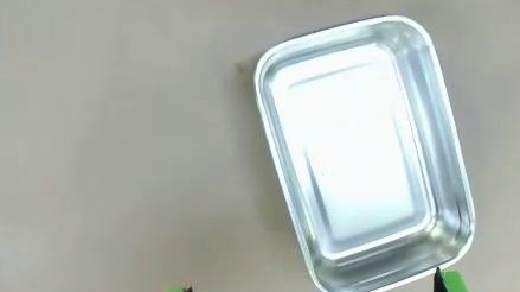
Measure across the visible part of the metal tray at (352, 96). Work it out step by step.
Actual size ~ 18.8 cm
Edge pixels: (333, 29), (403, 283)
Apparent size = sqrt((403 - 333)**2 + (283 - 29)**2) = 263 px
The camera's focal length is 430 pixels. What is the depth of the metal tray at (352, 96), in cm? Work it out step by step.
Depth = focal length * actual size / apparent size = 430 * 18.8 / 263 = 30.7 cm
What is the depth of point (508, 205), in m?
0.364
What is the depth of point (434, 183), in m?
0.342
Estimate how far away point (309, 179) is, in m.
0.337
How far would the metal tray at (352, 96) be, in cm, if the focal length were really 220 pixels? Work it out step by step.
Depth = focal length * actual size / apparent size = 220 * 18.8 / 263 = 15.7 cm
